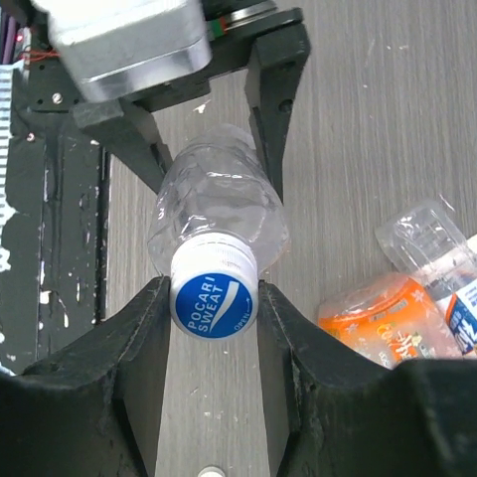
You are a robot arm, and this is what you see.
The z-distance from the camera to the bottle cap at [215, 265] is 13.3 cm.
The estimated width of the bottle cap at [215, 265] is 2.7 cm.
